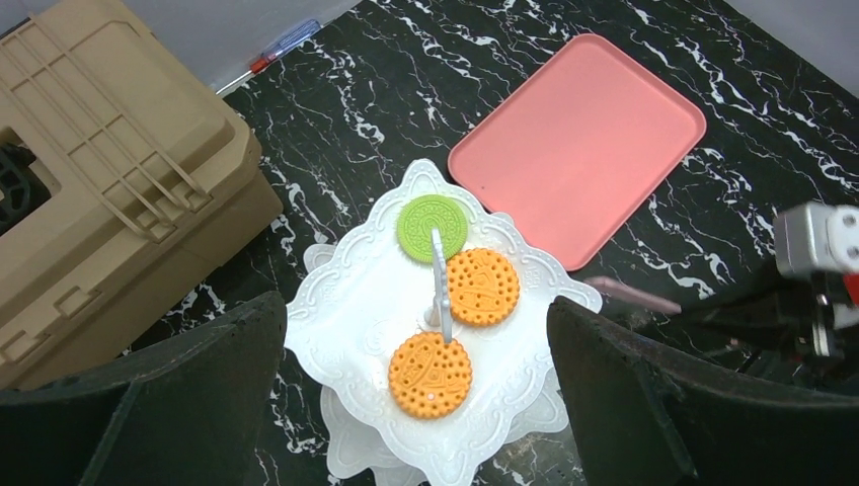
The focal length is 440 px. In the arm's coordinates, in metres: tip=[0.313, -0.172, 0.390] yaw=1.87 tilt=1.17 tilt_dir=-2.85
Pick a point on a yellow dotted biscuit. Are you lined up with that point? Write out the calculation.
Yellow dotted biscuit: at (431, 363)
Where the gripper would land if it went straight down: (414, 333)
Error right in the picture: about 0.010 m
Error up in the picture: about -0.017 m
Picture right, in the arm's axes = (cos(yaw), sin(yaw)) = (cos(1.87), sin(1.87)) = (-0.295, 0.956)
Picture up, in the arm's axes = (-sin(yaw), cos(yaw)) = (-0.956, -0.295)
Move = error right * picture right + error up * picture up = 0.010 * (-0.295, 0.956) + (-0.017) * (-0.956, -0.295) = (0.013, 0.015) m
Target = tip + move = (0.313, -0.172) + (0.013, 0.015) = (0.326, -0.157) m
Distance to move = sqrt(0.013^2 + 0.015^2) = 0.01985 m
Lined up (within 0.02 m)? 0.01985 < 0.02, so yes
